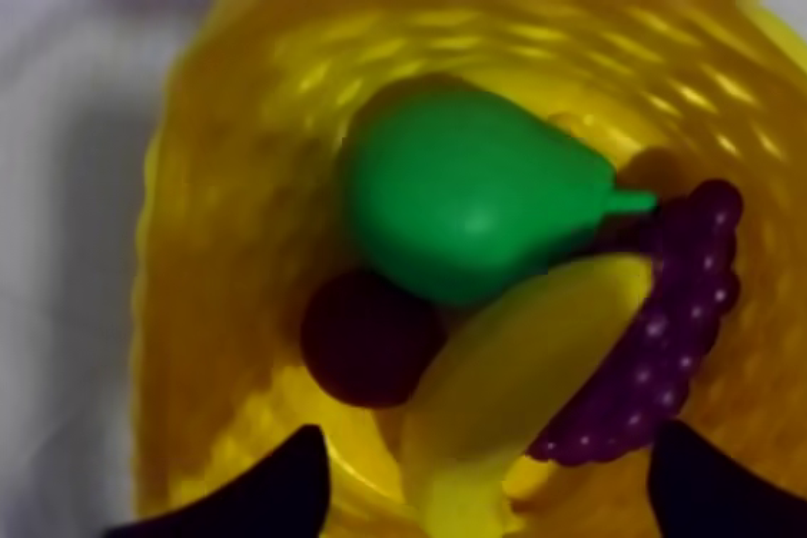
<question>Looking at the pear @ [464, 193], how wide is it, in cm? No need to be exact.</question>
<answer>7</answer>
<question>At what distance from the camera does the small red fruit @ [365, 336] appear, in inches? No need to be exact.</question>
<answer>7</answer>
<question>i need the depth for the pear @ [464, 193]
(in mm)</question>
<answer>154</answer>
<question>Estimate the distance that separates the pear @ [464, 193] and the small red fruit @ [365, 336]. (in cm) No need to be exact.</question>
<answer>6</answer>
